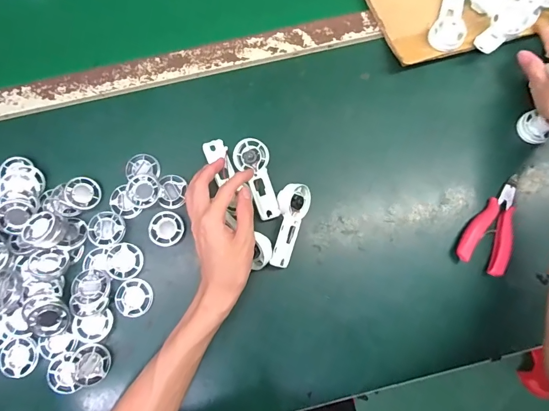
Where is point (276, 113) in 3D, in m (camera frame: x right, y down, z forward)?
(0.002, -0.113, 0.447)

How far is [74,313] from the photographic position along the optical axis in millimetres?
374

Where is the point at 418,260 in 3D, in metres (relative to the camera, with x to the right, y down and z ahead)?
(0.163, 0.062, 0.434)

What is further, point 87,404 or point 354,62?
point 354,62

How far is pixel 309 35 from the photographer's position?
47.9cm

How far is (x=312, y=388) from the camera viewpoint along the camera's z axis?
39.6 cm

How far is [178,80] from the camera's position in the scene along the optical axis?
457 mm

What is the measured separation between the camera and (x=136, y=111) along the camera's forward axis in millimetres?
437

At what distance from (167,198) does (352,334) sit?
256mm

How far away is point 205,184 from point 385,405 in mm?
990

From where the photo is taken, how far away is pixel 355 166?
1.472ft

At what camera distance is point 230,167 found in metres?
0.43

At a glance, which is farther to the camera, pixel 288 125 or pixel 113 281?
pixel 288 125

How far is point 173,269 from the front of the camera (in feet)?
1.33

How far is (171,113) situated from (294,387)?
342 mm

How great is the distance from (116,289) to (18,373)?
123mm

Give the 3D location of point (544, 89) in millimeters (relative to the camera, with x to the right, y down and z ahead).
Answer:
(299, -130, 427)

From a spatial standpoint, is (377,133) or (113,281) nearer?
(113,281)

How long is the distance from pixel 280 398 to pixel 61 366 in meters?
0.23

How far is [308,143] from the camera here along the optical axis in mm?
444

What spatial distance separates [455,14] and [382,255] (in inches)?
12.62
